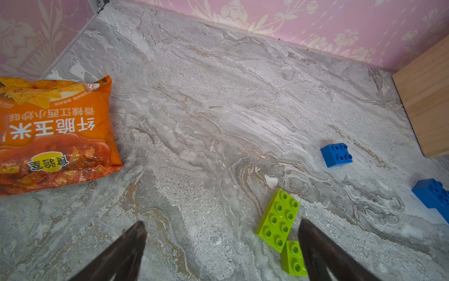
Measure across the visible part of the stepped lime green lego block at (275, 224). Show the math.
Real span: about 6.2 cm
Edge pixels: (267, 242), (289, 195)
Span in the image = sqrt((289 - 267)^2 + (242 - 195)^2) = 52 px
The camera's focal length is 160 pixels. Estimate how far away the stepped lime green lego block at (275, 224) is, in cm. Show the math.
Distance from the camera = focal length * real span / span in the image = 160 * 6.2 / 52 = 19.1 cm
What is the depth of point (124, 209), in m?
0.195
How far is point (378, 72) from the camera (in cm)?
38.8
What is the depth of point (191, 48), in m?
0.328
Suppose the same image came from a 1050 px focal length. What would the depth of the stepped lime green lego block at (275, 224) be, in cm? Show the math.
Distance from the camera = focal length * real span / span in the image = 1050 * 6.2 / 52 = 125.2 cm
